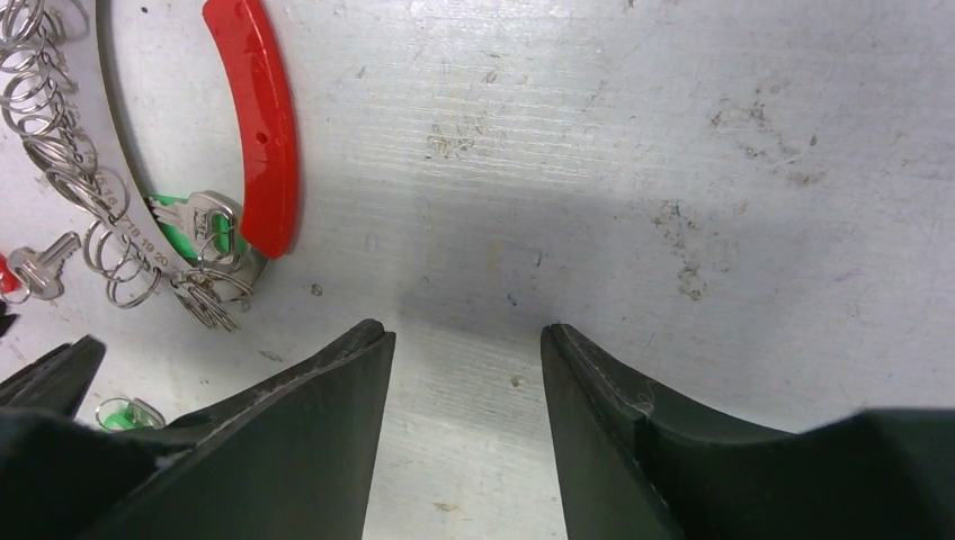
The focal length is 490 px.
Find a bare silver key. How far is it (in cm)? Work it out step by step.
Location: (34, 267)
Edge pixels: (43, 251), (58, 296)
Size in the image = sqrt((58 - 43)^2 + (296 - 251)^2) = 47 px
Actual size: about 2.2 cm
Distance = focal length * actual size / size in the image = 490 * 2.2 / 47 = 22.9 cm
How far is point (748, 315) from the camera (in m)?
0.131
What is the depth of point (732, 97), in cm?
11.0
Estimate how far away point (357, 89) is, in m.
0.136
